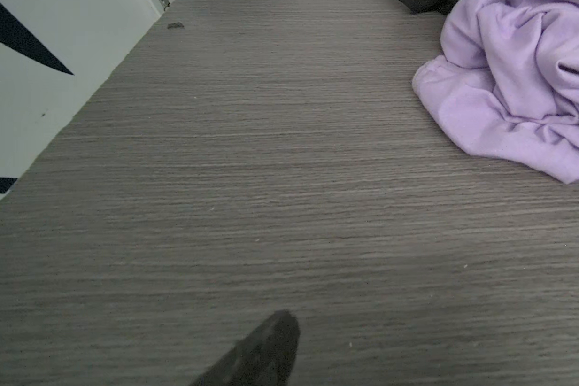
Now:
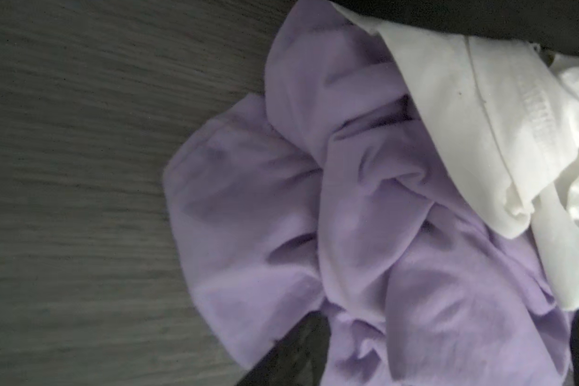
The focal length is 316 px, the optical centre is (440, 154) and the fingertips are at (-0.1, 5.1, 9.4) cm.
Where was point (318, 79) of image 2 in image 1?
[465, 5]
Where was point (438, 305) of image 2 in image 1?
[571, 45]
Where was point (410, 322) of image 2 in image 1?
[557, 54]
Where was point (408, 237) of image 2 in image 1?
[537, 31]
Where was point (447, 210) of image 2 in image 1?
[552, 11]
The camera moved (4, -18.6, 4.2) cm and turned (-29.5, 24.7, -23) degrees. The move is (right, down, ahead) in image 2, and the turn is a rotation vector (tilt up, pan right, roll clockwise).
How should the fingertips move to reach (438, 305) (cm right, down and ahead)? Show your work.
Match in image 1: (571, 45)
Lens distortion: small
With the camera's turn undone = (571, 45) rotated by (29.5, -24.7, 23) degrees = (520, -110)
Disparity in y = -110 - 305 = -415 px
Pixels from centre = -110 - 154 = -264 px
Depth = (focal length × move down - pixels from centre × move ahead) / disparity = (316 × (-18.6) - (-264) × 4.2) / (-415) = (-5877.6 - (-1108.8)) / (-415) = -4768.8 / (-415) = 11.5 cm
Right of the camera ≈ -0.1 cm
Down from the camera ≈ 5.2 cm
Offset = (right, down, depth) - fingertips = (-0.1, 5.2, 11.5) - (-0.1, 5.1, 9.4) = (0.0, 0.1, 2.1) cm
Between the fingers? no
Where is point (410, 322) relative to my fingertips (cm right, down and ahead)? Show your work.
Match in image 1: (557, 54)
Lens distortion: small
With the camera's turn undone = (557, 54) rotated by (29.5, -24.7, 23) degrees = (502, -109)
Disparity in y = -109 - 322 = -431 px
Pixels from centre = -109 - 154 = -263 px
Depth = (focal length × move down - pixels from centre × move ahead) / disparity = (316 × (-18.6) - (-263) × 4.2) / (-431) = (-5877.6 - (-1104.6)) / (-431) = -4773 / (-431) = 11.1 cm
Right of the camera ≈ -1.1 cm
Down from the camera ≈ 5.5 cm
Offset = (right, down, depth) - fingertips = (-1.1, 5.5, 11.1) - (-0.1, 5.1, 9.4) = (-1.0, 0.4, 1.7) cm
Between the fingers? maybe
